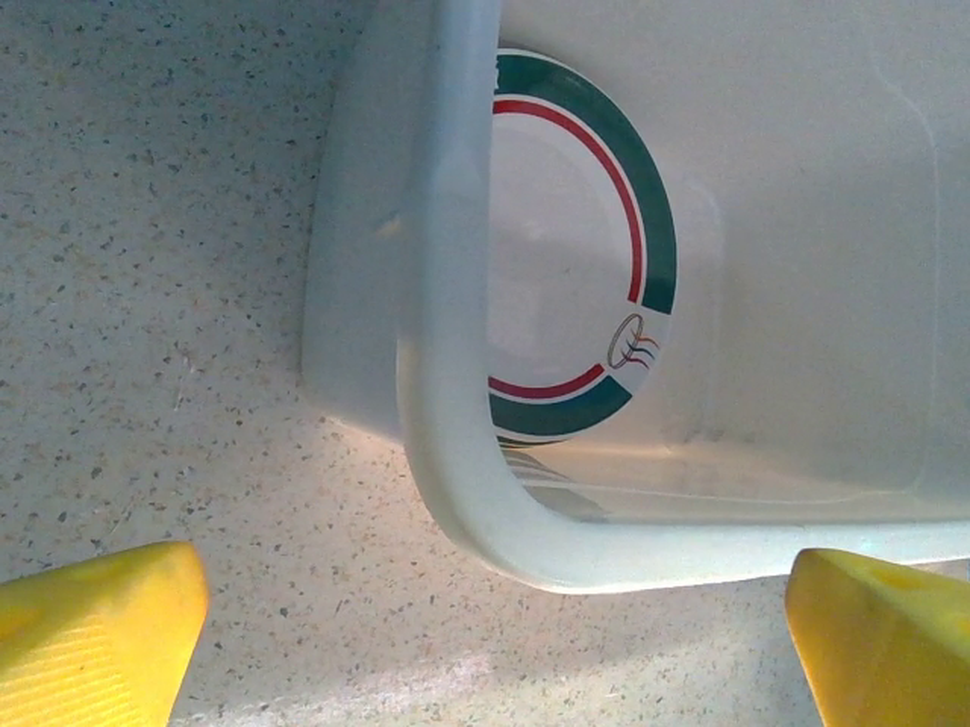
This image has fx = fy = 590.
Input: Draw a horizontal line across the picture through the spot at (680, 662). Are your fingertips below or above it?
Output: above
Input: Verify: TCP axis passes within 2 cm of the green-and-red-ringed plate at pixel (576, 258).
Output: no
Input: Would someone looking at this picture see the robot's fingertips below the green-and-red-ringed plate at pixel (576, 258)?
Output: yes
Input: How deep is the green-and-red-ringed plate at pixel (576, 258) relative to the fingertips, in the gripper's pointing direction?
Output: 8.9 in
